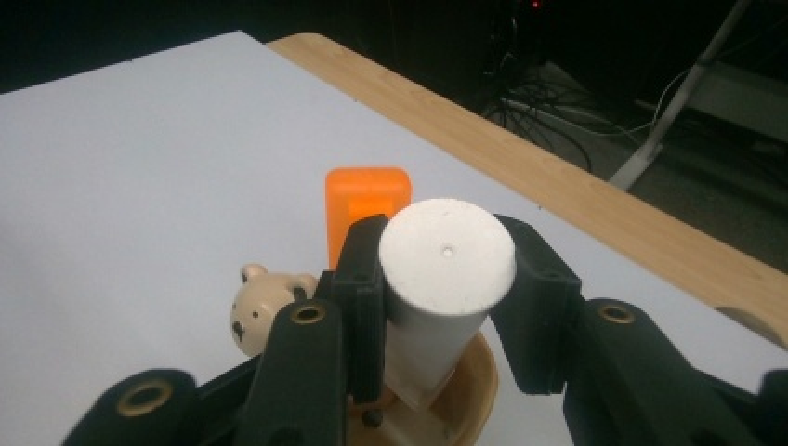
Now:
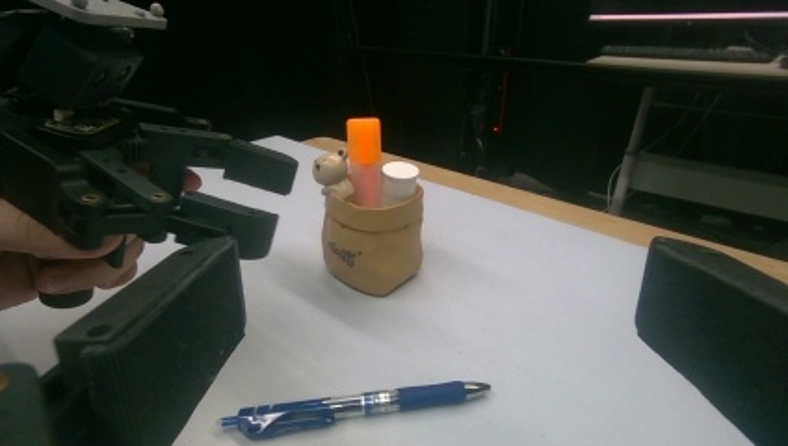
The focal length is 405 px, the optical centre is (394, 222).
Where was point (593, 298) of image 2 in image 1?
out of view
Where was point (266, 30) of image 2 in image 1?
out of view
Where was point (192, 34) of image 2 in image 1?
out of view
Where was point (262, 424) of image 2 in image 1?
out of view
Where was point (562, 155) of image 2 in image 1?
[612, 51]
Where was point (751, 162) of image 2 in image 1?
out of view
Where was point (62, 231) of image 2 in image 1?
out of view
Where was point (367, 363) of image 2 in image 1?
out of view
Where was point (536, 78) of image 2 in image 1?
out of view
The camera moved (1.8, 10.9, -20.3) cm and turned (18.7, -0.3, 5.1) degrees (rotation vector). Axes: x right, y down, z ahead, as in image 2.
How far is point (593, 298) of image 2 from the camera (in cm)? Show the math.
Same point in image 1: out of view, so can't triangulate
Depth by eye: about 31.7 cm
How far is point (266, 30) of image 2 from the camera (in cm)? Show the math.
Same point in image 1: out of view, so can't triangulate
Depth by eye: about 118.0 cm
